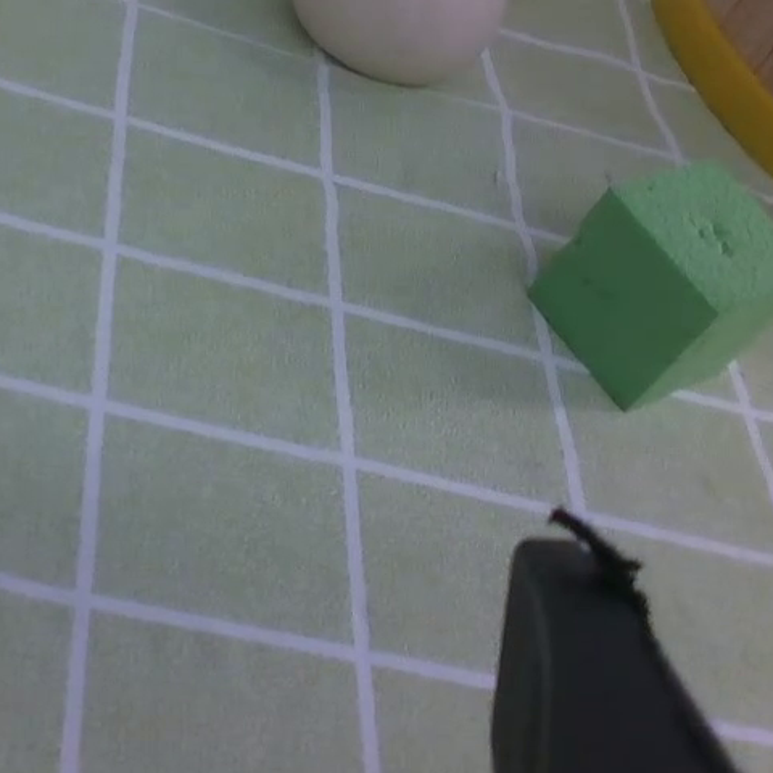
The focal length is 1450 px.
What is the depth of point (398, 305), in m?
0.296
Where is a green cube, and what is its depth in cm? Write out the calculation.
Location: (677, 274)
Endpoints: (578, 357), (755, 199)
Size in pixels = √((755 − 578)² + (357 − 199)²) = 237 px
Actual size ≈ 4.8 cm
Depth = focal length × actual size ÷ size in pixels = 1450 × 4.8 ÷ 237 = 29.4 cm
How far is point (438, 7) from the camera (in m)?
0.329
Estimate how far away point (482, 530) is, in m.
0.263
